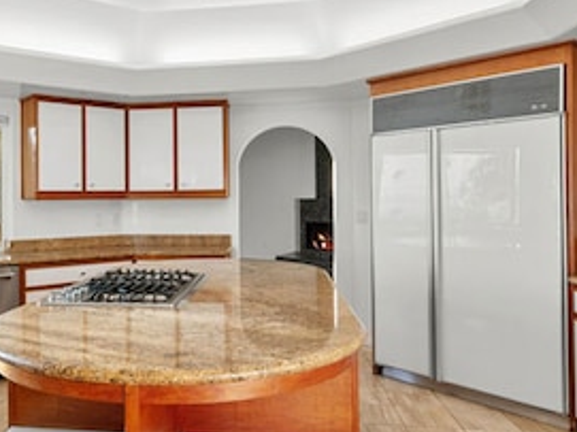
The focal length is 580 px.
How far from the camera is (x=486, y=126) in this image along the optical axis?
12.4 feet

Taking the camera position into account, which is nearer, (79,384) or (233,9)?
(79,384)

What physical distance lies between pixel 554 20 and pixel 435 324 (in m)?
1.93

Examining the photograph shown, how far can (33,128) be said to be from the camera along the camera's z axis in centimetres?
412

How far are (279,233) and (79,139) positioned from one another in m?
3.09

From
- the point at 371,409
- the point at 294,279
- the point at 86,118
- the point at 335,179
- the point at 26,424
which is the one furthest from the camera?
the point at 335,179

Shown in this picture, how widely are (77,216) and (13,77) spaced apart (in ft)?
4.87

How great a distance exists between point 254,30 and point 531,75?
1.80 metres

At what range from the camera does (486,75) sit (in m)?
3.78

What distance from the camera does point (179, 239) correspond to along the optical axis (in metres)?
5.08

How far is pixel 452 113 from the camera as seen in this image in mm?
3903

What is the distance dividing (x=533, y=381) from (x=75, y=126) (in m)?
3.51

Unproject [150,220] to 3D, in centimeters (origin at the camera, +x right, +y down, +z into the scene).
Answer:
(-127, 4, 509)

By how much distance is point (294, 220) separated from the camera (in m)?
6.88

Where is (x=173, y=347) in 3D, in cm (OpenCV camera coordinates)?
(-32, 36, 156)

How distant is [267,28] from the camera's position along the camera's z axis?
166 inches

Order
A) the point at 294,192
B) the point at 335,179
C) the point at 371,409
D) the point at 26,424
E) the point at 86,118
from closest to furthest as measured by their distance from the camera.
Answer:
the point at 26,424, the point at 371,409, the point at 86,118, the point at 335,179, the point at 294,192

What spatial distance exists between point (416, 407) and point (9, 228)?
10.5ft

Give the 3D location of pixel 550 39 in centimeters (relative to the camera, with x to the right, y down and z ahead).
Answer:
(135, -96, 343)

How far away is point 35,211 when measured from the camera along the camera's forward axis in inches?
175

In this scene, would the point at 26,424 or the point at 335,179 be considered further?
the point at 335,179

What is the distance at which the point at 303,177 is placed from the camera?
22.6 feet
